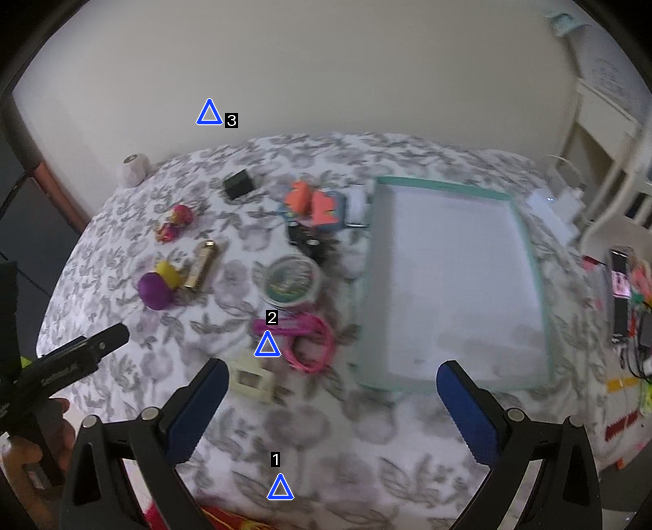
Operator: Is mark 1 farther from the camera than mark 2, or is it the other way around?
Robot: mark 2
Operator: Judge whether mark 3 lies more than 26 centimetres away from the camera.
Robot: yes
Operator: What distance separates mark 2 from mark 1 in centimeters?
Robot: 16.4
